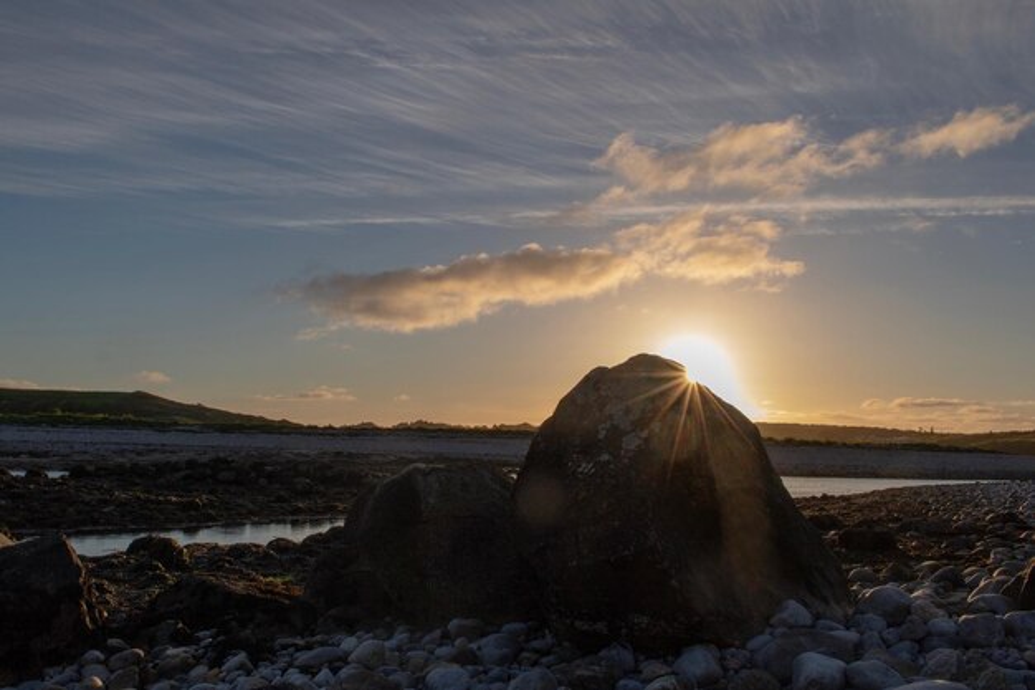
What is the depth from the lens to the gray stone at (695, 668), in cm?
704.9
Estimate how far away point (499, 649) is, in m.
8.047
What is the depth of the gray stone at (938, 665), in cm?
661.7
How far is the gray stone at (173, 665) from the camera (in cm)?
843.8
